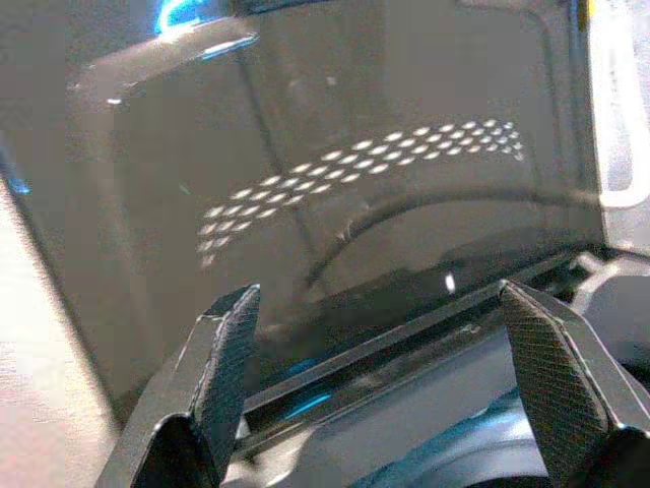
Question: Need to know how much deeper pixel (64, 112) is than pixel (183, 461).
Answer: roughly 14.2 centimetres

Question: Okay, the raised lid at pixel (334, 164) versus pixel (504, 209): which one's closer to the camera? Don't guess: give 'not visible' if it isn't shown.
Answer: the raised lid at pixel (334, 164)

